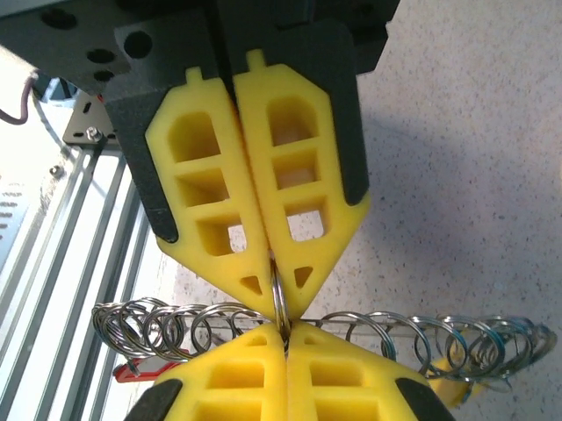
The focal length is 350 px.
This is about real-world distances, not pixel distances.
- How far are the spot at <66, 217> and the spot at <118, 240> from each other? A rough figure will do. Spell it out.
- fifty-six millimetres
- Please report the distance between the lens and the spot at <545, 277>. A rough figure will do. Spell it out.
- two hundred seventy-nine millimetres
- How far off is the spot at <68, 168> from whoever took this picture? A rough figure will do. Spell it out.
- three hundred thirty-two millimetres
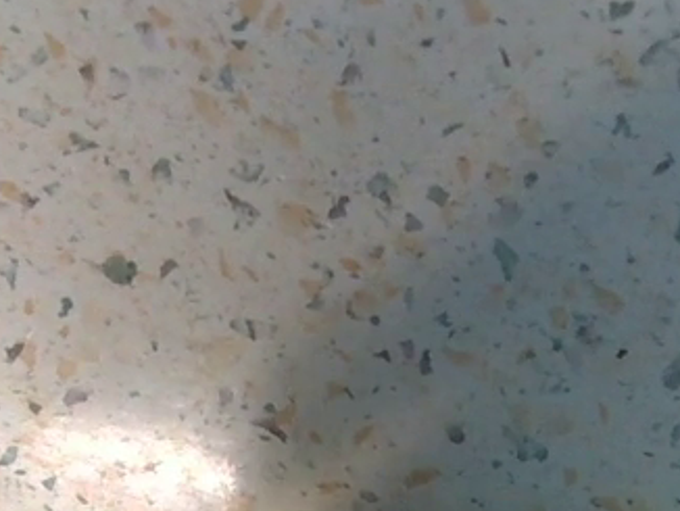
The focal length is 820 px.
- How far are the spot at <635, 155> and the spot at <603, 174> from each other? A rough figure will do. Spell it out.
- four millimetres
- Please report the distance between the lens and the spot at <332, 201>. A rough figure will do. Spell it out.
- eighty-eight millimetres
- How far off is the spot at <478, 138> from whoever took this picture? A rough figure will do. Spell it out.
- eighty-five millimetres
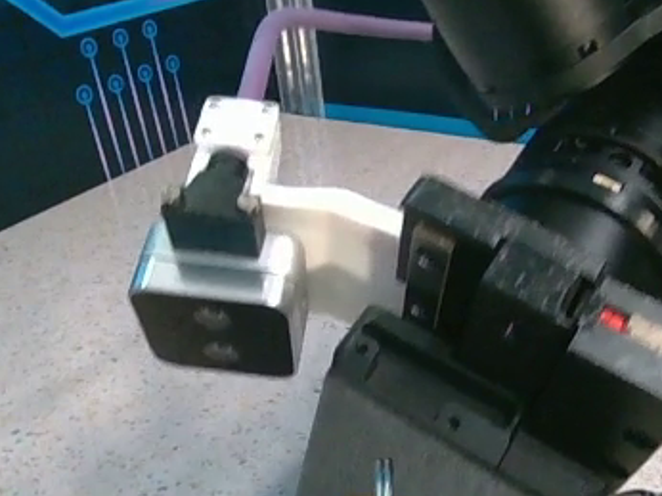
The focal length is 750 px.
- How far are the spot at <257, 307> and the spot at <370, 110> from each other? A rough figure will do. Spell it out.
- seven hundred twenty-nine millimetres
- Please report the distance between the lens and the spot at <257, 307>. A rough figure will do. Spell it out.
- one hundred eighty-three millimetres
- How far off is the spot at <433, 90> from whoever took this picture? A rough figure will do. Spell it out.
- eight hundred twenty-six millimetres
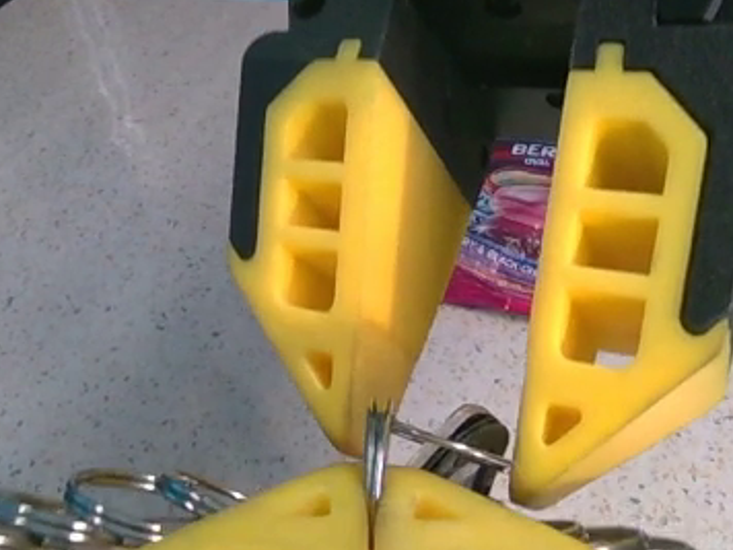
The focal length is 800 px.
- How far are the spot at <340, 174> and the spot at <604, 250> from each other? A rough figure will do. Spell it out.
- forty-one millimetres
- Please report the distance between the lens and the spot at <246, 493>. A rough figure will do. Spell it out.
- three hundred forty-six millimetres
- How far off is the spot at <33, 277> from whoever took this picture? A rough figure will do. Spell it out.
- four hundred sixty-two millimetres
